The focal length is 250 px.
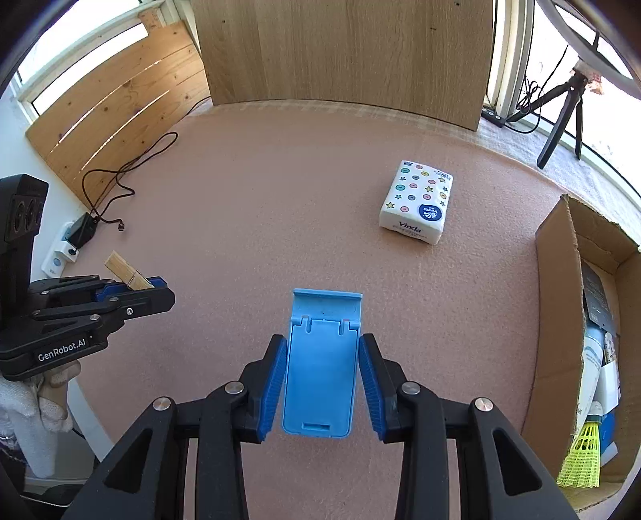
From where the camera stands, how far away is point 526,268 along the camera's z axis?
174 millimetres

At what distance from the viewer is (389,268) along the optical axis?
7.73 inches

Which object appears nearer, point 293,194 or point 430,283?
point 430,283

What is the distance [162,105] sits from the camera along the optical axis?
383 mm

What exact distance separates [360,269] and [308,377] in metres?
0.108

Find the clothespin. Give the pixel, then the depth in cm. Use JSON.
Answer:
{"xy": [128, 276], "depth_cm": 13.7}

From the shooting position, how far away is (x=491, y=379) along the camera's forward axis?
0.143m

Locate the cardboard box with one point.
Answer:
(561,320)

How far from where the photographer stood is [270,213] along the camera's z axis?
0.242 metres

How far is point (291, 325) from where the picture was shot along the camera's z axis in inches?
4.84

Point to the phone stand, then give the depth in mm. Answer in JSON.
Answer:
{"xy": [321, 368], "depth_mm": 116}

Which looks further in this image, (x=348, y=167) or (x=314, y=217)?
(x=348, y=167)

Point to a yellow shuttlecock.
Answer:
(581,460)

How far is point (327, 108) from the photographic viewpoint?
33.5 cm

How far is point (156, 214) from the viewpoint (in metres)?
0.281

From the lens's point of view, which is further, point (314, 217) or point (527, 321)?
point (314, 217)

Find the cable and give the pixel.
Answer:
[116,180]

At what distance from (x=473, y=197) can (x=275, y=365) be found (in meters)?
0.247

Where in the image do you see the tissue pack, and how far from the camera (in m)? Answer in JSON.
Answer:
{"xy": [417, 202], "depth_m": 0.187}

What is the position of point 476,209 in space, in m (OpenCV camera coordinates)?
(0.157, -0.070, 0.209)

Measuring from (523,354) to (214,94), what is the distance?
68.9 cm

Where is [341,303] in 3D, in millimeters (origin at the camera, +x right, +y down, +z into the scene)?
(10, 14, 127)

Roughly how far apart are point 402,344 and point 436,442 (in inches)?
4.75
